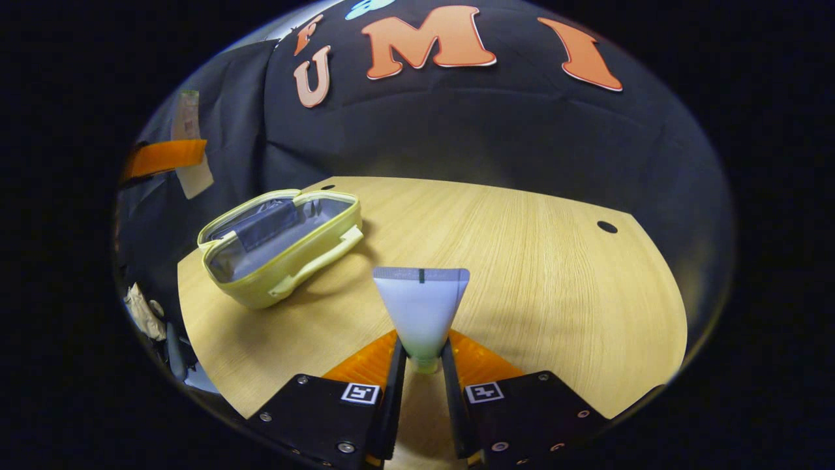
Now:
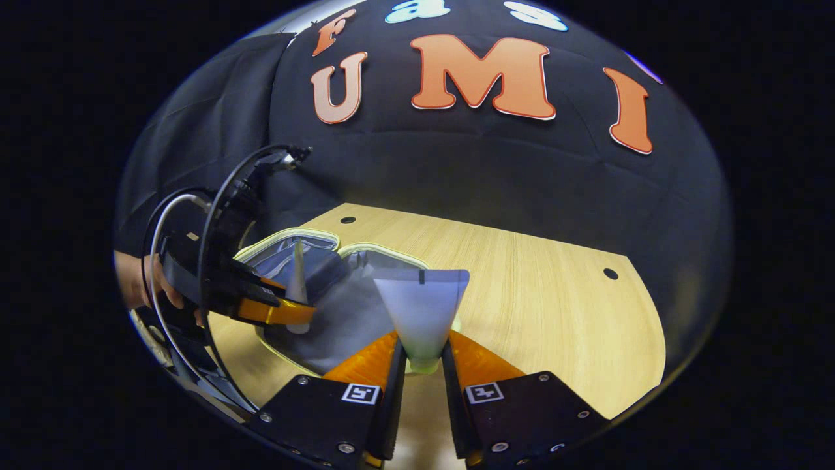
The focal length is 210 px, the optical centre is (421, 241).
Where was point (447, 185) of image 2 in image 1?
[411, 143]
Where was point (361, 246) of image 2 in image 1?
[315, 195]
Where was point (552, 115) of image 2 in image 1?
[492, 60]
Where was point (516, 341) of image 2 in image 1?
hidden
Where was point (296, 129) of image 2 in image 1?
[285, 116]
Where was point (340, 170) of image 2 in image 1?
[322, 146]
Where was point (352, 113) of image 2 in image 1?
[325, 94]
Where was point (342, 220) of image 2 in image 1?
[322, 188]
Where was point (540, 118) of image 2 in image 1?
[481, 64]
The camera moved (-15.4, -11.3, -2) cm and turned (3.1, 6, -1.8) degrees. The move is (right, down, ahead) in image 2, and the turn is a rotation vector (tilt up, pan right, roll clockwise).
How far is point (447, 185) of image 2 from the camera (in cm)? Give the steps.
In image 1: (411, 143)
Lens distortion: too large to triangulate
Depth by eye: about 58.5 cm
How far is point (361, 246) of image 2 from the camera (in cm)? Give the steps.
In image 1: (315, 195)
Lens distortion: too large to triangulate
Depth by eye: about 42.1 cm
